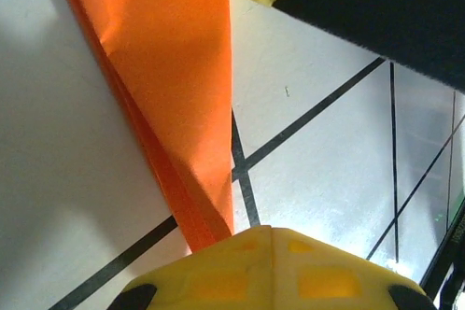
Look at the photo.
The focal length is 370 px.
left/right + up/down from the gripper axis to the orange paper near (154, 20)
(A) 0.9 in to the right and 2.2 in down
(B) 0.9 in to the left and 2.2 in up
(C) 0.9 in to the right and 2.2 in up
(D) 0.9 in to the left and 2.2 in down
B
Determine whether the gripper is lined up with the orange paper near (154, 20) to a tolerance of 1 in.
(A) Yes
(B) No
B
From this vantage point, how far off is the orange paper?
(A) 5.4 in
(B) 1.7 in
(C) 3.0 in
C
